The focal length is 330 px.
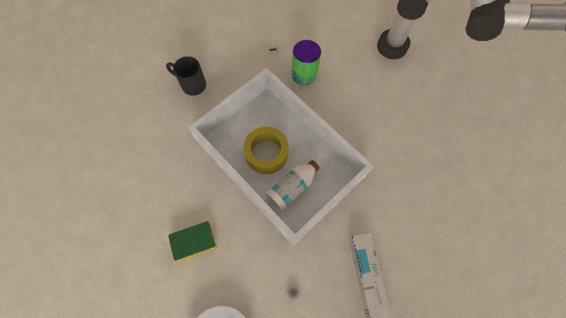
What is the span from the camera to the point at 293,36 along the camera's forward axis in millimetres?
1021

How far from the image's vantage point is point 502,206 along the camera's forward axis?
83.8 centimetres

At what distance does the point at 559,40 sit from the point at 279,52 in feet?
2.839

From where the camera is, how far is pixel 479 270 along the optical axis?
78.2 centimetres

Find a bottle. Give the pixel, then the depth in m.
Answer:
[292,185], 0.788 m

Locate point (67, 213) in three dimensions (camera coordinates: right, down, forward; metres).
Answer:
(-0.528, 0.134, 0.818)

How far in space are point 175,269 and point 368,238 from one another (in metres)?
0.452

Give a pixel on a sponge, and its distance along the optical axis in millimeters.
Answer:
(192, 241), 769 millimeters

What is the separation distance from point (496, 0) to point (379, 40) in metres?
0.338

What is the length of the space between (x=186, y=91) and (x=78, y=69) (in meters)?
0.335

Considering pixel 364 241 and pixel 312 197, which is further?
pixel 312 197

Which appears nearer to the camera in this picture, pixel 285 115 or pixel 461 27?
pixel 285 115

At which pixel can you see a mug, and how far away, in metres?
(187,70), 0.940 metres

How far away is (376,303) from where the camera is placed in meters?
0.717

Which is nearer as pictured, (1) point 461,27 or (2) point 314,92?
(2) point 314,92

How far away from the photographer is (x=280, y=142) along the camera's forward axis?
0.844 meters

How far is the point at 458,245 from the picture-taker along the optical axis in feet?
2.632

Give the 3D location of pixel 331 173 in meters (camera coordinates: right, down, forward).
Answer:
(0.125, 0.038, 0.860)

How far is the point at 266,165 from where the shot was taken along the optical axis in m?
0.815

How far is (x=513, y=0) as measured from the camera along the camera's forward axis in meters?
1.084
